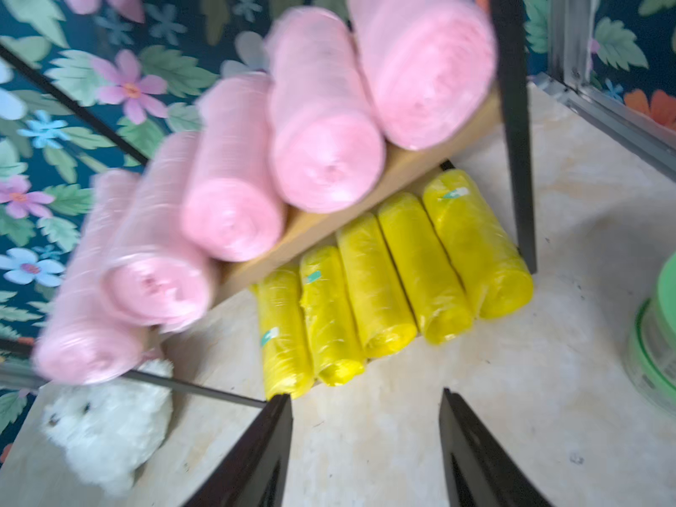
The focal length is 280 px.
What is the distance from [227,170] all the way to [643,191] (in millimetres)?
320

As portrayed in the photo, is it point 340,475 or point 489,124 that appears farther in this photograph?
point 340,475

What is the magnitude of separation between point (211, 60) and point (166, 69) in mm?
51

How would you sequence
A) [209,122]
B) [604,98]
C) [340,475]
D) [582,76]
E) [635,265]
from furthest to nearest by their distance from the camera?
[582,76] → [604,98] → [340,475] → [635,265] → [209,122]

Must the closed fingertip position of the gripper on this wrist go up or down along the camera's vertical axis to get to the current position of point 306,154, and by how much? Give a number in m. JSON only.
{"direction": "up", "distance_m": 0.086}

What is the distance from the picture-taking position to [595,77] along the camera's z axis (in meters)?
0.332

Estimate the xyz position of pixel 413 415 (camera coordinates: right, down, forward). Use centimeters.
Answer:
(6.5, 12.8, 24.0)

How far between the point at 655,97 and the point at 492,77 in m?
0.333

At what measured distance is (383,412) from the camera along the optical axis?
254 mm

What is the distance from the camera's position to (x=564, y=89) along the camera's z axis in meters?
0.335

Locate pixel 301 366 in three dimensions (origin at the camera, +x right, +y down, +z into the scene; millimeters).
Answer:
(-33, 100, 274)

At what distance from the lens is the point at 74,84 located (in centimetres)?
33.5

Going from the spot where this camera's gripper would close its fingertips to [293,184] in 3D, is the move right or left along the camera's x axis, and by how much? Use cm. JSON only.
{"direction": "left", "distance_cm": 3.0}

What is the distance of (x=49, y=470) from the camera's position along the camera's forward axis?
51.3cm

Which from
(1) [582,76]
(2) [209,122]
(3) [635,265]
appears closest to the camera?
(2) [209,122]

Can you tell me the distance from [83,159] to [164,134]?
112 millimetres

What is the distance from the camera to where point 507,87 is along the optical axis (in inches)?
4.07

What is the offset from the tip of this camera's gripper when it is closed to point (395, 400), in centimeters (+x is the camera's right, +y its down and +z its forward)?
(4.1, 7.3, 15.8)

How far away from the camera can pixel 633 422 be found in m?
0.167

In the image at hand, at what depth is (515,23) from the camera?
0.090 meters

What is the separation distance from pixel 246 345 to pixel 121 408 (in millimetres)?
138

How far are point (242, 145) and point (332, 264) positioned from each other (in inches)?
6.92

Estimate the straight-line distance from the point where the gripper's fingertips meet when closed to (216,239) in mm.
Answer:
99

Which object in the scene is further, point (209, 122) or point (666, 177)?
point (666, 177)

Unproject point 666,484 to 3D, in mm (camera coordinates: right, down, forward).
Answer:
(185, 122, 150)

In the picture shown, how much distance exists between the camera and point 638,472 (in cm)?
15.8

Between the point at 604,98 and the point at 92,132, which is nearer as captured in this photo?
the point at 604,98
